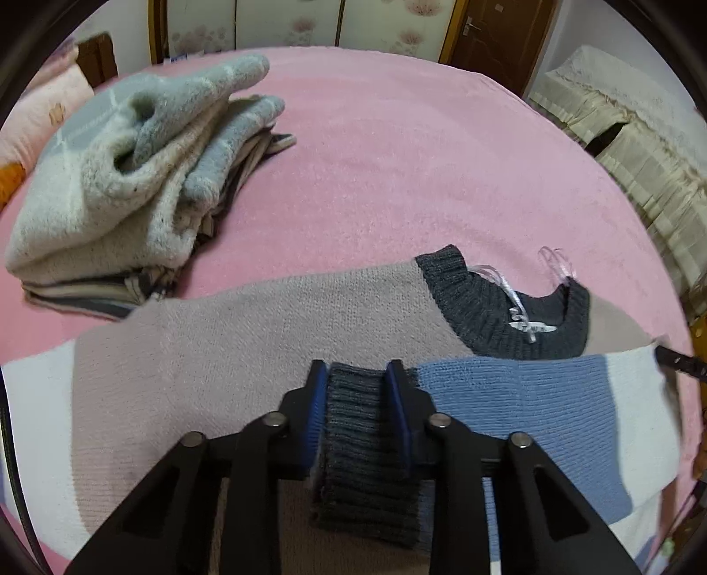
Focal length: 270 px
the spot at column 429, row 501 distance from viewpoint - 3.4 inches
the spot at column 441, row 392 camera range - 4.6 inches
estimated 3D distance, the spot at column 516, row 190 to the spot at column 441, row 392 - 10.1 inches
measured depth of the spot at column 516, row 190 - 9.8 inches
the spot at column 172, row 201 camera range - 4.5 inches
dist the spot at column 465, row 175 to the spot at column 172, row 201 - 10.3 inches
distance from the spot at column 148, row 268 to the spot at column 496, row 485 - 7.5 inches
